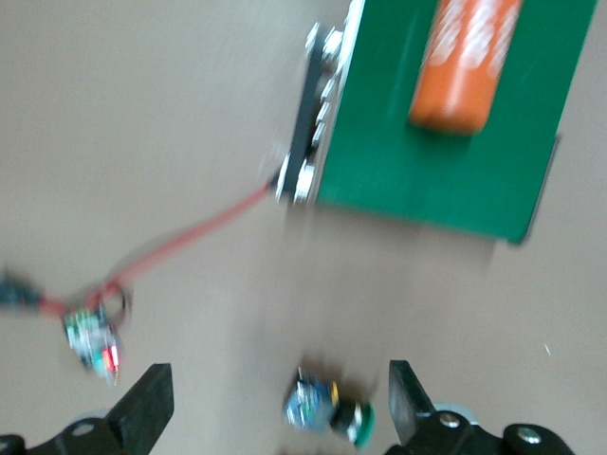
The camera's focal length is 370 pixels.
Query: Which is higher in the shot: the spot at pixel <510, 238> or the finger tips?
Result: The spot at pixel <510, 238>
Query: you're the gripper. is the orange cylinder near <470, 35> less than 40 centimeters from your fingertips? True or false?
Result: True
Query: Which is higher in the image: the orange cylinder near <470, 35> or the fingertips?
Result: The orange cylinder near <470, 35>
